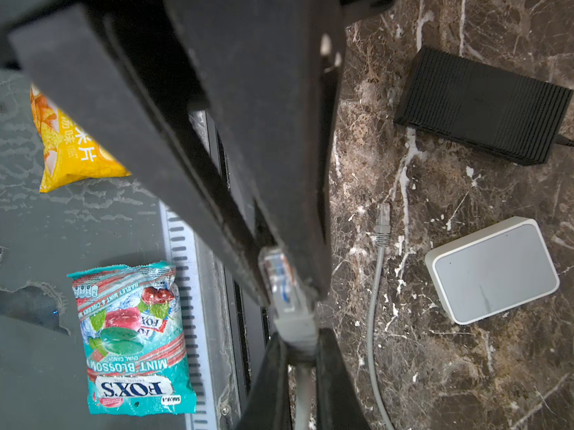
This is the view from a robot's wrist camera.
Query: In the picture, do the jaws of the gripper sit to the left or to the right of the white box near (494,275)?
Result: Left.
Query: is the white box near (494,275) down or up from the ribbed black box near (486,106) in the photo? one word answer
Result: Down.
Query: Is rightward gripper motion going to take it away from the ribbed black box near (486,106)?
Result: Nope.
